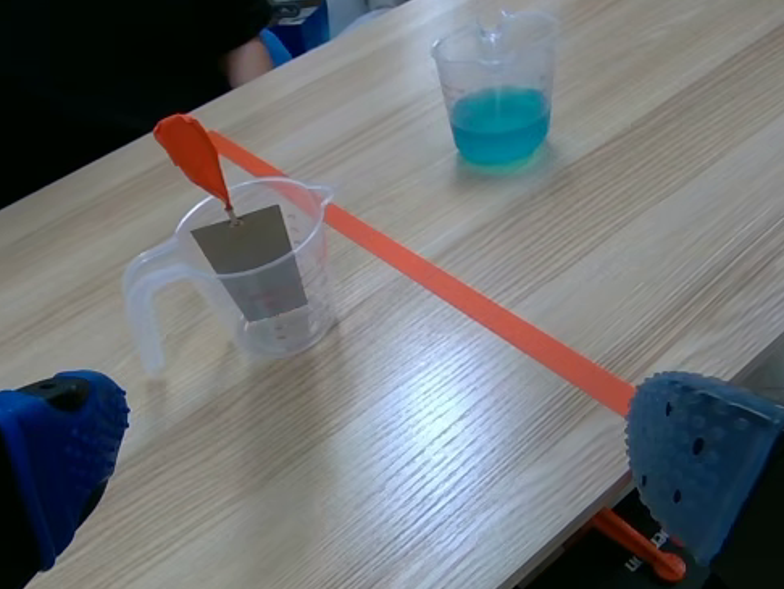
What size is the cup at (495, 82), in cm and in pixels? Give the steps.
Actual span ≈ 11.3 cm
Endpoints: (495, 25), (495, 163)
Span in the image = 163 - 25 = 138 px
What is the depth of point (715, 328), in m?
0.355
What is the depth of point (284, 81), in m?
0.693
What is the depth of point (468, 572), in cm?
29.7
